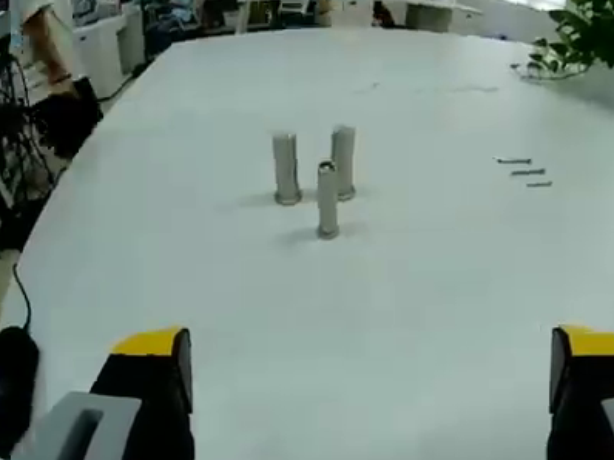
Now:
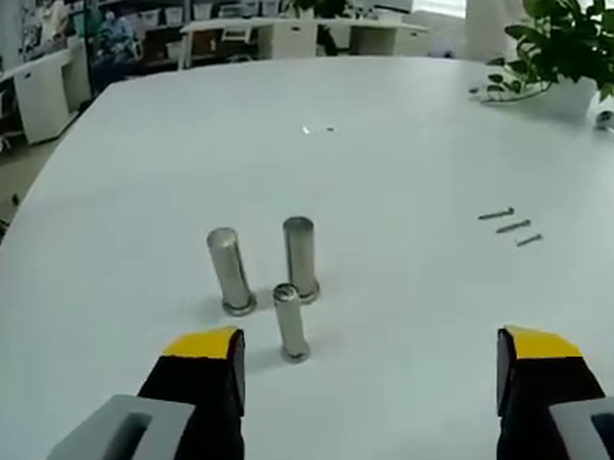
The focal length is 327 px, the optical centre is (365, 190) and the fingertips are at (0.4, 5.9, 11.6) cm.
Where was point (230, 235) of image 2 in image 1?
[290, 133]
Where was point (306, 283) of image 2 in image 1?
[344, 182]
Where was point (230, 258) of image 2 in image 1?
[288, 154]
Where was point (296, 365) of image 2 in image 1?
[327, 242]
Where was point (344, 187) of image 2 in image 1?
[384, 130]
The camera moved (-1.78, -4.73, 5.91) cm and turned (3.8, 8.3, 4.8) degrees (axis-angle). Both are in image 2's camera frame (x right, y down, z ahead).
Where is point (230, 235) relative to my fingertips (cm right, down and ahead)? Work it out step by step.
Same point in image 1: (290, 133)
Lens distortion: small
Corrected for the turn = (290, 133) rotated by (-3.8, -8.3, -4.8) degrees = (235, 162)
Parallax in y = 162 - 235 = -73 px
Pixels from centre = 162 - 190 = -28 px
Depth = (focal length * move down - pixels from centre * move ahead) / parallax = (327 * (-4.73) - (-28) * 5.91) / (-73) = (-1546.71 - (-165.48)) / (-73) = -1381.23 / (-73) = 18.9 cm
Right of the camera ≈ -8.3 cm
Down from the camera ≈ 2.8 cm
From the fingertips = (right, down, depth) - fingertips = (-8.3, 2.8, 18.9) - (0.4, 5.9, 11.6) = (-8.7, -3.1, 7.3) cm
If I closed now, would that point be between the fingertips? no
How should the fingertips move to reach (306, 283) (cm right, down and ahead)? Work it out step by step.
Same point in image 1: (344, 182)
Lens distortion: small
Corrected for the turn = (344, 182) rotated by (-3.8, -8.3, -4.8) degrees = (296, 208)
Parallax in y = 208 - 283 = -75 px
Pixels from centre = 208 - 190 = 18 px
Depth = (focal length * move down - pixels from centre * move ahead) / parallax = (327 * (-4.73) - 18 * 5.91) / (-75) = (-1546.71 - 106.38) / (-75) = -1653.09 / (-75) = 22.0 cm
Right of the camera ≈ -4.2 cm
Down from the camera ≈ 6.5 cm
From the fingertips = (right, down, depth) - fingertips = (-4.2, 6.5, 22.0) - (0.4, 5.9, 11.6) = (-4.6, 0.6, 10.4) cm
If I closed now, would that point be between the fingertips? no
